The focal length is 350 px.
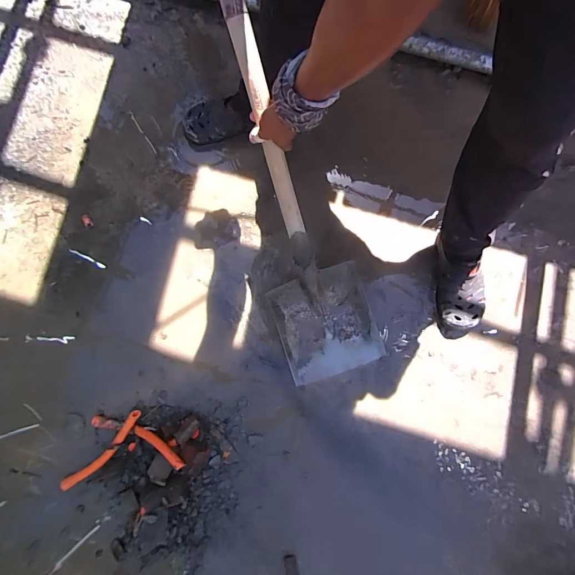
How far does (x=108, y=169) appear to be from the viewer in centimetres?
103.1

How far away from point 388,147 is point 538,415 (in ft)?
2.709

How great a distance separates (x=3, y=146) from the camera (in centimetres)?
106.6

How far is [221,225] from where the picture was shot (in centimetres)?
98.7

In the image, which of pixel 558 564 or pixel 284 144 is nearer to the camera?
pixel 284 144

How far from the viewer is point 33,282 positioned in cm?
95.1

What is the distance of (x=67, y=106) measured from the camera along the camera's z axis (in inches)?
42.54

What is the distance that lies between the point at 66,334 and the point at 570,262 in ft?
4.502

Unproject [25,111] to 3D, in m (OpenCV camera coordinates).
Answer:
(-0.812, -0.547, 1.086)

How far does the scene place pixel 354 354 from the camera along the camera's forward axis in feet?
2.996

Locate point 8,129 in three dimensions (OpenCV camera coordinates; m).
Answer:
(-0.864, -0.488, 1.083)

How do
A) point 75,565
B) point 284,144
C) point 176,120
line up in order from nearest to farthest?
point 284,144 → point 75,565 → point 176,120

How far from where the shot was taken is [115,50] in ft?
3.661

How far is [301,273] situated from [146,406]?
0.511 metres

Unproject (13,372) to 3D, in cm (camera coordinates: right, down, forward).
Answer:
(-81.9, 25.4, 104.4)

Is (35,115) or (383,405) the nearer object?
(383,405)

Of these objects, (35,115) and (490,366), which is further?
(35,115)

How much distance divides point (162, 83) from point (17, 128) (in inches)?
18.55

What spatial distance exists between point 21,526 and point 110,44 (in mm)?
1373

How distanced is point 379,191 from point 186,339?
68.3cm

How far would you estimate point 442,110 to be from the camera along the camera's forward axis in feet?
3.511

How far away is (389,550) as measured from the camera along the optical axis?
843 mm

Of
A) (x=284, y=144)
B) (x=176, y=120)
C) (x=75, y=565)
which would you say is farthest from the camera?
(x=176, y=120)
